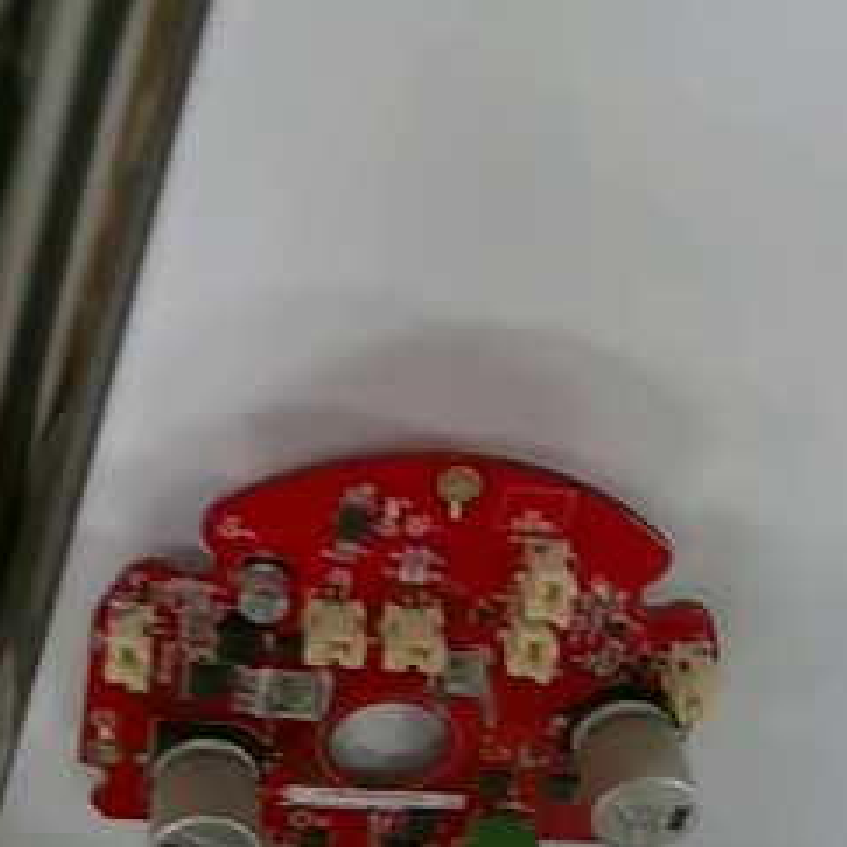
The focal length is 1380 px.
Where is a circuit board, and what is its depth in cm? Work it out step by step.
Pixel: (488, 617)
Edges: (89, 675), (715, 675)
Apparent size = 715 − 89 = 626 px
Actual size ≈ 9.1 cm
Distance = focal length × actual size ÷ apparent size = 1380 × 9.1 ÷ 626 = 20.1 cm
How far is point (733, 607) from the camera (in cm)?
21.4
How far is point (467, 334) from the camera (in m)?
0.194
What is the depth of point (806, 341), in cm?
20.1
